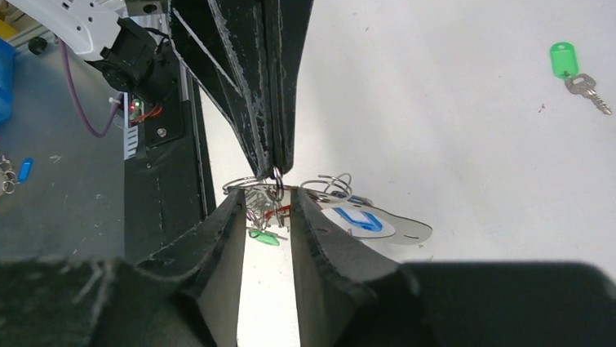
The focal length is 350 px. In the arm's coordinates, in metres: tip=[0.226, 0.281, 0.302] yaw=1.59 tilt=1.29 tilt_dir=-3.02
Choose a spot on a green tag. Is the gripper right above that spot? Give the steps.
Green tag: pixel (561, 52)
Going straight down, the gripper lands at: (356, 261)
Offset right in the image ≈ 0.254 m
Offset up in the image ≈ 0.217 m
Image right, in the arm's axes = (cos(yaw), sin(yaw)) = (cos(1.59), sin(1.59)) = (-0.019, 1.000)
Image up, in the arm's axes = (-sin(yaw), cos(yaw)) = (-1.000, -0.019)
Move = offset right × image right + offset up × image up = 0.254 × (-0.019, 1.000) + 0.217 × (-1.000, -0.019) = (-0.222, 0.250) m
New position = tip + move = (0.226, 0.281) + (-0.222, 0.250) = (0.004, 0.531) m
Length of the move = √((-0.222)² + 0.250²) = 0.334 m
Lined up (within 0.02 m)? 0.334 ≥ 0.02, so no
